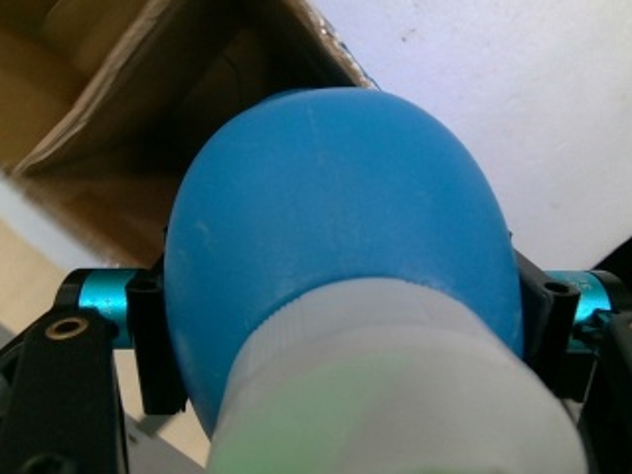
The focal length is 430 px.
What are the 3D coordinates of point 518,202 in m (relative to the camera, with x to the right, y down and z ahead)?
(0.145, -0.025, 0.315)

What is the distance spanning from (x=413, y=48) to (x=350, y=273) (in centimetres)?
24.7

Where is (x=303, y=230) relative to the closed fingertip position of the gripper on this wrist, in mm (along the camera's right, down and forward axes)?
(-7, -8, -32)

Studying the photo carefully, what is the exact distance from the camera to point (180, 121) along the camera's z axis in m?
0.280

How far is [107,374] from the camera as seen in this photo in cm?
6.8

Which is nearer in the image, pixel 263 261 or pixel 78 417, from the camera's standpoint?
pixel 78 417

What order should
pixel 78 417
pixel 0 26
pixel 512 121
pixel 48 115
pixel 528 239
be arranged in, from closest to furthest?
pixel 78 417 → pixel 48 115 → pixel 0 26 → pixel 512 121 → pixel 528 239

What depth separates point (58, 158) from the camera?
0.448ft

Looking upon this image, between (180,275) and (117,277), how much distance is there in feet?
0.078

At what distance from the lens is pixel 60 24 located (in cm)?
25.8

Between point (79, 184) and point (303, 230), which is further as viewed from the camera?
point (79, 184)

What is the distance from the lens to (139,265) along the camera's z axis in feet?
0.467

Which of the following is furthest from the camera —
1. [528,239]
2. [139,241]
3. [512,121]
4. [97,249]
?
[528,239]

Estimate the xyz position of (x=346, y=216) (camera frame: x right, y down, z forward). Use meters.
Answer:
(0.006, -0.004, 0.081)

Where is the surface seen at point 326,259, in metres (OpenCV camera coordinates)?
(0.002, 0.004, 0.078)

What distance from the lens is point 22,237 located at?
32.2cm

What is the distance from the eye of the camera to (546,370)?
0.099m

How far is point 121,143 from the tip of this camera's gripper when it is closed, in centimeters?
14.7

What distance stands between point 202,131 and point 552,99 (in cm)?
23.7

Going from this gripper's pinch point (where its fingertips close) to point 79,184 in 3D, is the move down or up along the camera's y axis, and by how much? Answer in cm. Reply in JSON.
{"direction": "up", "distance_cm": 2.5}

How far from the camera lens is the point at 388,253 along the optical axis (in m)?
0.079

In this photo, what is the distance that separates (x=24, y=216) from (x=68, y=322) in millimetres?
295

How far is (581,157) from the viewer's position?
1.014 ft

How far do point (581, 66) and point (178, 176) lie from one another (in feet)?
0.896

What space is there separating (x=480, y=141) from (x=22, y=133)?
0.269m

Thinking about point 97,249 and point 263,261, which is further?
point 97,249

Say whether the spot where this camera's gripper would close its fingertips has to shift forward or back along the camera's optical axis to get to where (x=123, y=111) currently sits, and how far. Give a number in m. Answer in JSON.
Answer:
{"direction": "forward", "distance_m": 0.053}
